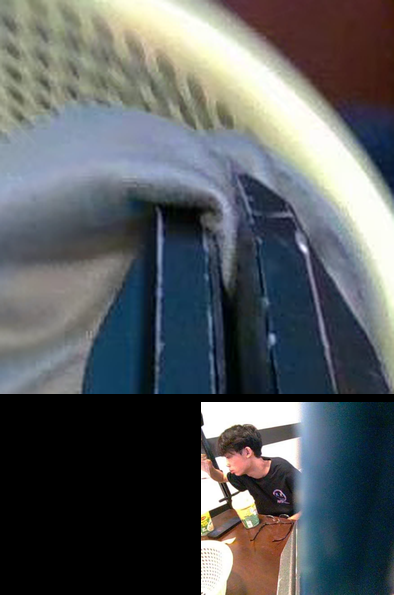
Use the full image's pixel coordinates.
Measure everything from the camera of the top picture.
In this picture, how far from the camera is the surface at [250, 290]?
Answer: 8.3 cm
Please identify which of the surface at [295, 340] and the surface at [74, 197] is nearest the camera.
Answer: the surface at [295, 340]
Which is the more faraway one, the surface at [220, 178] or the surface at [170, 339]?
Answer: the surface at [220, 178]
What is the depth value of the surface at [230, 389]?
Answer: 8.2 cm
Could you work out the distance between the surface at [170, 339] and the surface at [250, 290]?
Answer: 1.3 cm
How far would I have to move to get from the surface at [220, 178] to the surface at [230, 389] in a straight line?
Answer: 2.7 cm
